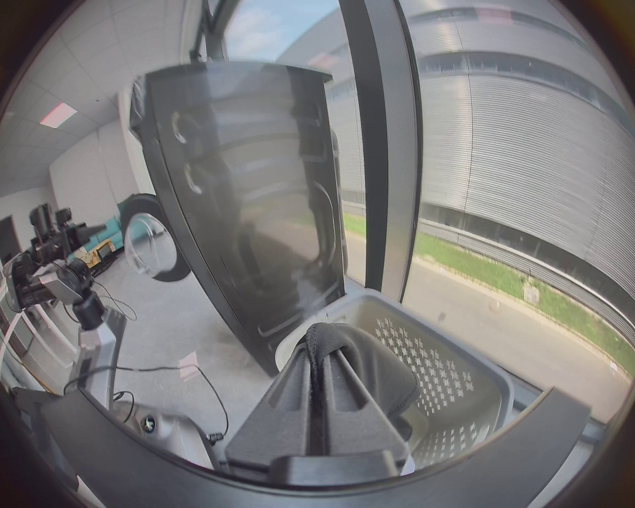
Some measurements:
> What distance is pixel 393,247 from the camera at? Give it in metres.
0.444 m
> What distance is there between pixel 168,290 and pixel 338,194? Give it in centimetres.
146.3 cm
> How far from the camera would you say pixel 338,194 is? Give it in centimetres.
46.3 cm
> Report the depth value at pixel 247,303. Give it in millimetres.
373 mm
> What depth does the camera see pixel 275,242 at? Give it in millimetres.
376 mm
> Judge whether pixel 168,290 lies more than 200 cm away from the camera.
no
